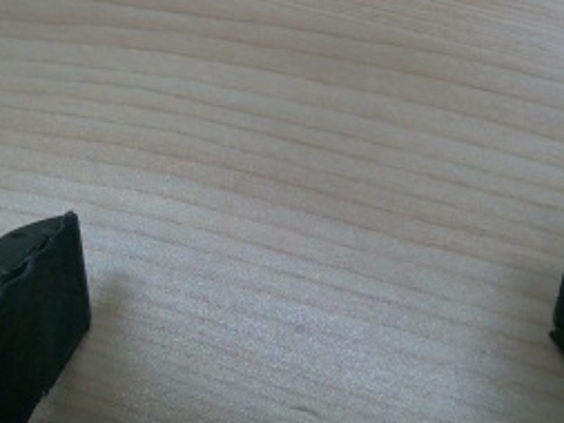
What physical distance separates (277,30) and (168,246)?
6.6cm

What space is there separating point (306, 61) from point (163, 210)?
0.05 metres

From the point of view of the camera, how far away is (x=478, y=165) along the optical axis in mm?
111

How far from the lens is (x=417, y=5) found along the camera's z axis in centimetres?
13.3

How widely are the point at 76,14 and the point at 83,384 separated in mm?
99

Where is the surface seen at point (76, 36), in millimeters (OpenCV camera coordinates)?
(-56, -47, 129)

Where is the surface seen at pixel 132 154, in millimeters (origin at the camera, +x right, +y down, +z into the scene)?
(-35, -13, 113)

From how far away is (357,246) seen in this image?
0.10m

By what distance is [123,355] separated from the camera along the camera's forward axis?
94 mm

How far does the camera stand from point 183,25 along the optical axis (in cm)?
13.1

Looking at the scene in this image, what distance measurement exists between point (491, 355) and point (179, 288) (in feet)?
0.20

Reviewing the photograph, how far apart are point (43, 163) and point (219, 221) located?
45mm

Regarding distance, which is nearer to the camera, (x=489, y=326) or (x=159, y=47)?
(x=489, y=326)

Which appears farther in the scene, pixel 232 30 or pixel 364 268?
pixel 232 30

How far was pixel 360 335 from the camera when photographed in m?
0.10

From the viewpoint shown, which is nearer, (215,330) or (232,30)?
(215,330)

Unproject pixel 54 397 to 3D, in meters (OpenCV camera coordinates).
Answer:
(-0.042, 0.035, 0.090)

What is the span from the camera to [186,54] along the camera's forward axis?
12.6 cm

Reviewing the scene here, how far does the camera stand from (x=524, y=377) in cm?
9.1

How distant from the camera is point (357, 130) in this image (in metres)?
0.12

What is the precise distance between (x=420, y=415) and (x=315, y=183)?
2.01 inches
